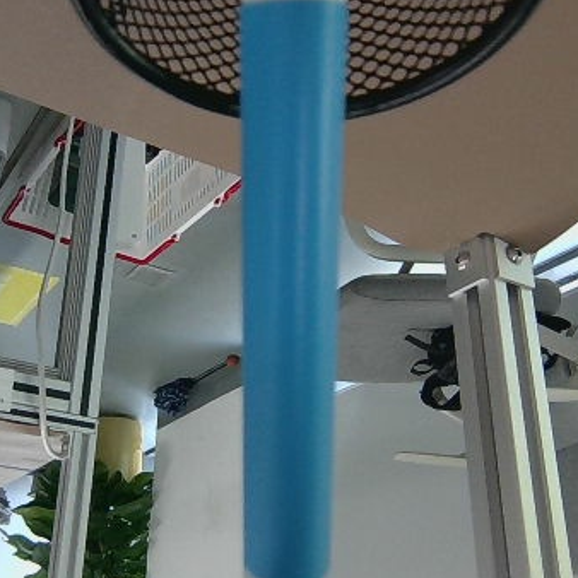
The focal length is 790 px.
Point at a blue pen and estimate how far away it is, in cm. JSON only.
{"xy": [291, 300], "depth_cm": 9.9}
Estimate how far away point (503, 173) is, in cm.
36.8
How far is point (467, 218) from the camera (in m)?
0.403
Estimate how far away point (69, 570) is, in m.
0.893
